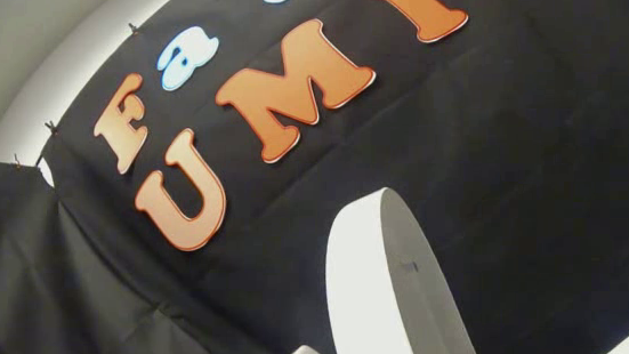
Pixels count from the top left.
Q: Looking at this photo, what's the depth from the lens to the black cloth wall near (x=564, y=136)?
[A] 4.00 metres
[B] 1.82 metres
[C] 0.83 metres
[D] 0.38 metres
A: C
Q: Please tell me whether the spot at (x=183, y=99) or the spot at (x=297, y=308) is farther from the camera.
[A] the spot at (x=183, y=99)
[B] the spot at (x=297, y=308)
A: A
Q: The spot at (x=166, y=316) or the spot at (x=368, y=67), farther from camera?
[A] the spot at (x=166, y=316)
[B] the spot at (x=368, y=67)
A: A
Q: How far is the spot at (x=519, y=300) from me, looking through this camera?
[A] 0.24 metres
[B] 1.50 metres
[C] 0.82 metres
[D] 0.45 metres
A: C
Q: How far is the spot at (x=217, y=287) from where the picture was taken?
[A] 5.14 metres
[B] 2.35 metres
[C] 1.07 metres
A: C
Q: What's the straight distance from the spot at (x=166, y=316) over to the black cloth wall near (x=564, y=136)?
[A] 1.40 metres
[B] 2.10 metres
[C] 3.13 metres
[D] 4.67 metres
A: A
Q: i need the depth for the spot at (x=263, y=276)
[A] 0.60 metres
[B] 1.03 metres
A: B
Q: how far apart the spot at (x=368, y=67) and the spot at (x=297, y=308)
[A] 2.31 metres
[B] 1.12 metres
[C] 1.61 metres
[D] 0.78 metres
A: D
